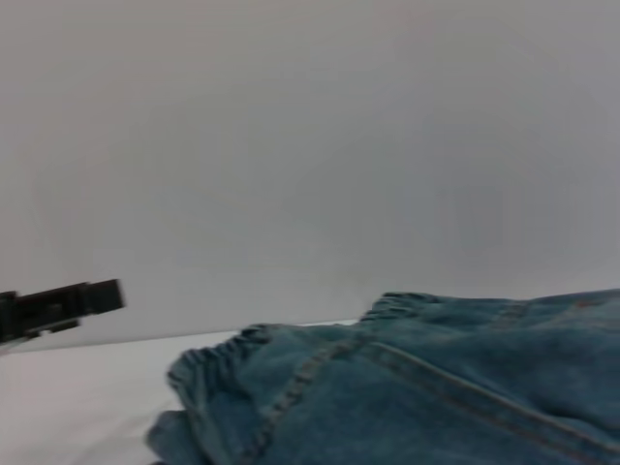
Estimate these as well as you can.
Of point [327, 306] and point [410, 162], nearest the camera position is point [410, 162].
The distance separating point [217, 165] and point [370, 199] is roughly 14.6 cm.
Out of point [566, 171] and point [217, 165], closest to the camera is point [566, 171].
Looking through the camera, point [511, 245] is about 43.3 cm away.
